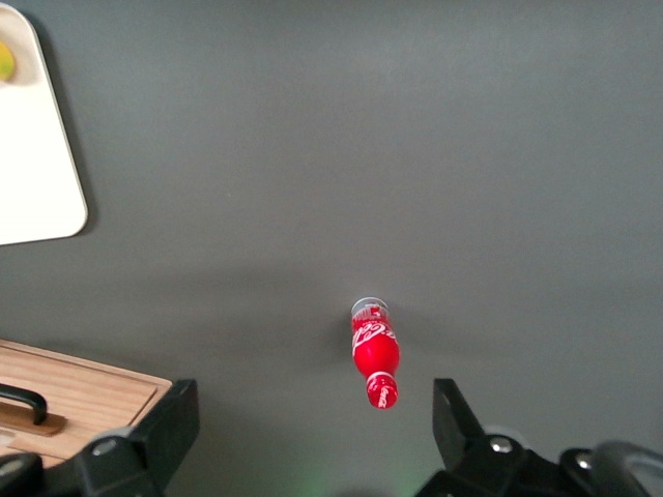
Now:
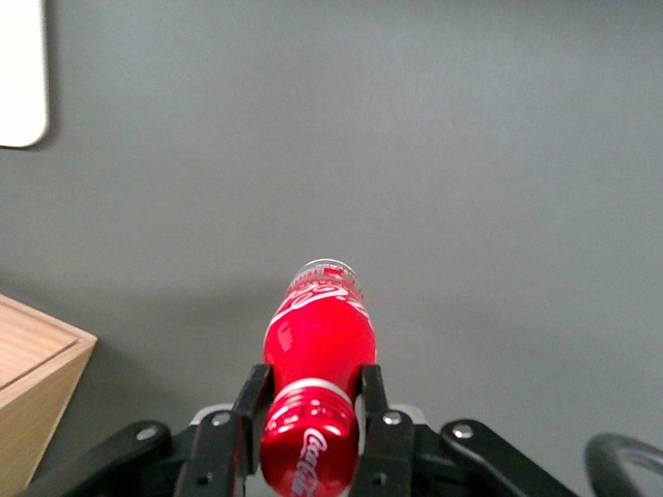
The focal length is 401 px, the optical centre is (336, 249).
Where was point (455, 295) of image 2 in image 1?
[485, 286]
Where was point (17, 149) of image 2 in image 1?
[68, 237]
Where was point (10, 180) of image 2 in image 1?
[70, 264]
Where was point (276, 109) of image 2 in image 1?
[281, 150]
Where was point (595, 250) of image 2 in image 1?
[620, 215]
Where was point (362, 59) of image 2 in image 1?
[352, 84]
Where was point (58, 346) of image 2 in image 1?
[144, 398]
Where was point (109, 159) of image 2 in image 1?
[145, 229]
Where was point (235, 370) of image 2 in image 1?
[296, 388]
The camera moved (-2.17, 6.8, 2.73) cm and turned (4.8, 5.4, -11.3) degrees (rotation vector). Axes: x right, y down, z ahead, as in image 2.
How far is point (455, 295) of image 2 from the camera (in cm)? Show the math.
Match in image 1: (485, 286)
Lens distortion: small
Corrected for the turn = (485, 286) rotated by (-4.8, -5.4, 11.3) degrees = (432, 343)
Shift in y = 343 − 295 = 48 px
Pixels from centre = 343 − 249 = 94 px
Depth = (focal length × move down − pixels from centre × move ahead) ÷ shift = (401 × 6.8 − 94 × 2.73) ÷ 48 = (2726.8 − 256.62) ÷ 48 = 2470.18 ÷ 48 = 51.5 cm
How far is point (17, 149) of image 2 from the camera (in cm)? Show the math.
Match in image 1: (68, 237)
Lens distortion: small
Corrected for the turn = (68, 237) rotated by (-4.8, -5.4, 11.3) degrees = (16, 211)
Shift in y = 211 − 149 = 62 px
Pixels from centre = 211 − 249 = -38 px
Depth = (focal length × move down − pixels from centre × move ahead) ÷ shift = (401 × 6.8 − (-38) × 2.73) ÷ 62 = (2726.8 − (-103.74)) ÷ 62 = 2830.54 ÷ 62 = 45.7 cm
